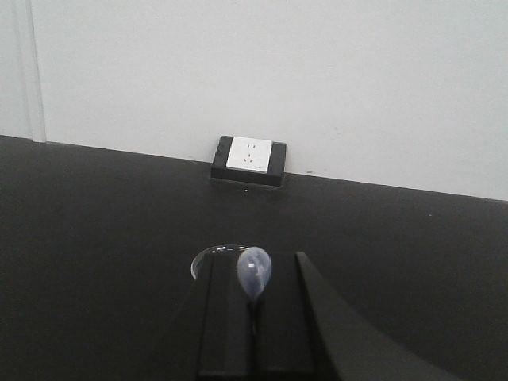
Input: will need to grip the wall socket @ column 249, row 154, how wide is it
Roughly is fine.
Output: 0.08 metres
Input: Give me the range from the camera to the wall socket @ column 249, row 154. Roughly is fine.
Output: 0.81 metres
